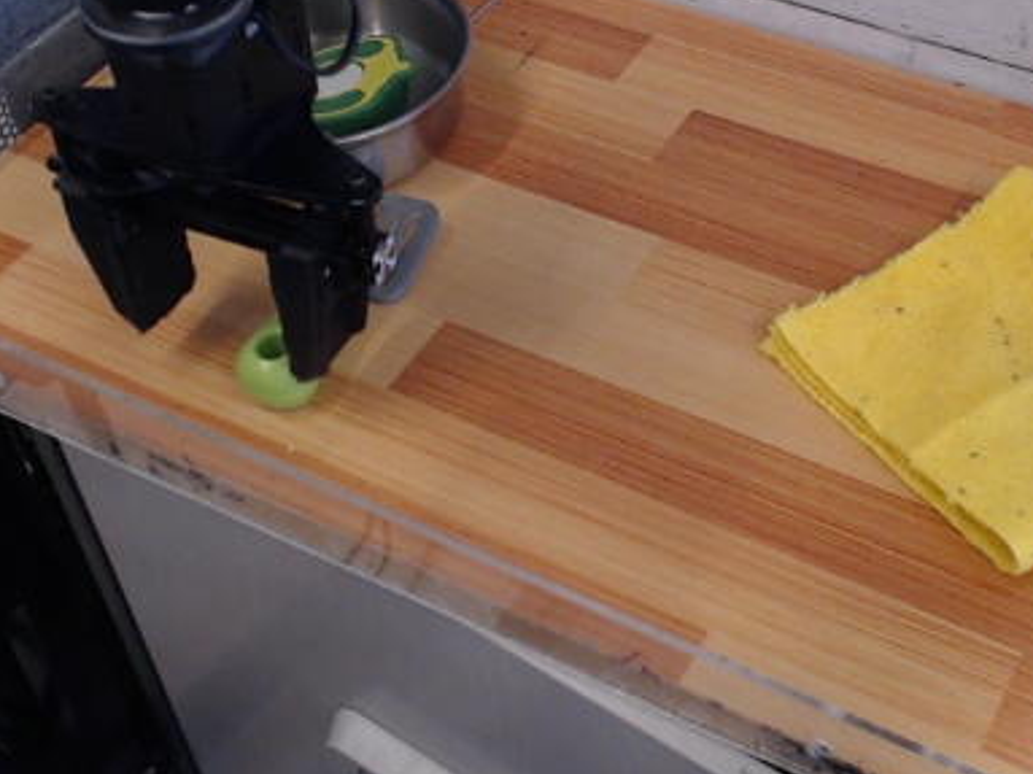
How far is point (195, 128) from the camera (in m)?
0.400
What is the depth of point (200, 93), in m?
0.393
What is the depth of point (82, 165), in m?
0.436
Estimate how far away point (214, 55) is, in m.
0.392
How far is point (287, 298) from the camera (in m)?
0.424
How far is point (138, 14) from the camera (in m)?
0.382
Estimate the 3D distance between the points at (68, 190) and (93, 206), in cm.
0.8
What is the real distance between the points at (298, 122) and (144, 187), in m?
0.047
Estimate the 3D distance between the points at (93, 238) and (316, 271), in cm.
7.3
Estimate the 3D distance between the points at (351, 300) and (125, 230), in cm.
6.4
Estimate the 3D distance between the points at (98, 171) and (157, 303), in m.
0.049
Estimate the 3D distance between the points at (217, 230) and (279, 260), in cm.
2.9
